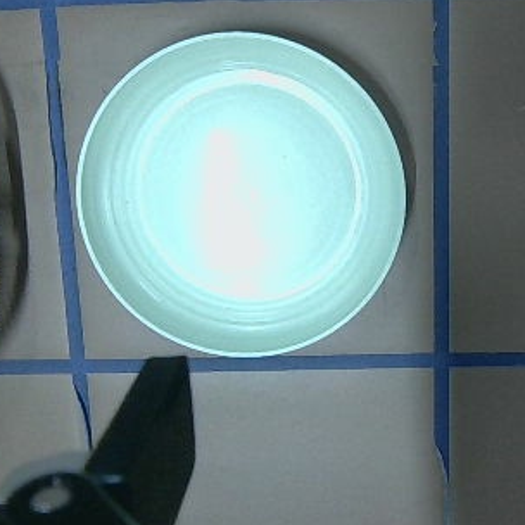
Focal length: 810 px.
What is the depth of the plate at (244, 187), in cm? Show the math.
Physical size ~ 19.9 cm
Opposite edges: (123, 78), (357, 311)
Size in the image = sqrt((357 - 123)**2 + (311 - 78)**2) = 330 px
Distance from the camera = focal length * physical size / size in the image = 810 * 19.9 / 330 = 48.8 cm
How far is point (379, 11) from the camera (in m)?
0.486
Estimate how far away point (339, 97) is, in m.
0.480
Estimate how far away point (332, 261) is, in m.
0.505
